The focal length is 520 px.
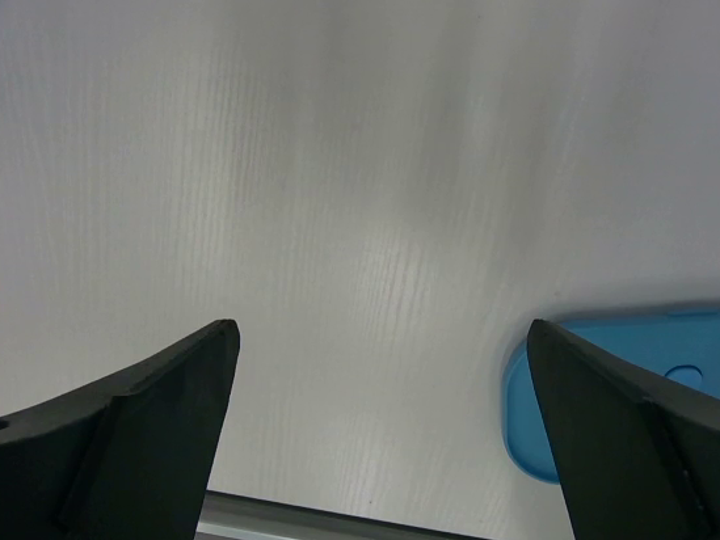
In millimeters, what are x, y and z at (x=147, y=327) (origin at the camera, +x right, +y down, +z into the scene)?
(-113, 30, 280)

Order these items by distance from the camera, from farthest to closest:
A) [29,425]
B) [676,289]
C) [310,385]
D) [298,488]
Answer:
[298,488]
[310,385]
[676,289]
[29,425]

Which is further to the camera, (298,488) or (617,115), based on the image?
(298,488)

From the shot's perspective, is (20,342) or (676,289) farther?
(20,342)

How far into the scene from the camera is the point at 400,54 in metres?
0.22

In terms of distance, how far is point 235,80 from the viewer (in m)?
0.23

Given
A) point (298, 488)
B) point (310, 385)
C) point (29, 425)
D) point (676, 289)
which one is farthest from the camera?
point (298, 488)

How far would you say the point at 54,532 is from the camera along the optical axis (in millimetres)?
71

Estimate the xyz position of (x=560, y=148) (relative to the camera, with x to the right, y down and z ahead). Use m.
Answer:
(0.091, -0.055, 0.226)

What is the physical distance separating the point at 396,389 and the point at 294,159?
13.4 centimetres

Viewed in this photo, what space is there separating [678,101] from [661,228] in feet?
0.19

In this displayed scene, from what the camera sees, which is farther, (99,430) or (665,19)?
(665,19)

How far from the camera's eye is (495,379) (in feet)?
0.90

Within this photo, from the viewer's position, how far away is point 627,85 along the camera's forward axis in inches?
8.43

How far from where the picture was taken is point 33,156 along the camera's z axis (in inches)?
9.85

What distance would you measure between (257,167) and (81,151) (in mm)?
84

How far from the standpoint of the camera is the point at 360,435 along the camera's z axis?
294mm

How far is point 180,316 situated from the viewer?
0.28 meters

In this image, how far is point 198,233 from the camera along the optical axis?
25.7cm

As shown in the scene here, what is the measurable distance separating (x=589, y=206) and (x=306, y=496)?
233 millimetres

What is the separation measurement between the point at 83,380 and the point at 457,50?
0.26 meters

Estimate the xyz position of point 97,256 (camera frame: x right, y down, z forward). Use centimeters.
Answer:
(-13.3, -0.7, 26.7)

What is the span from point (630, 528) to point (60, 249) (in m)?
0.27
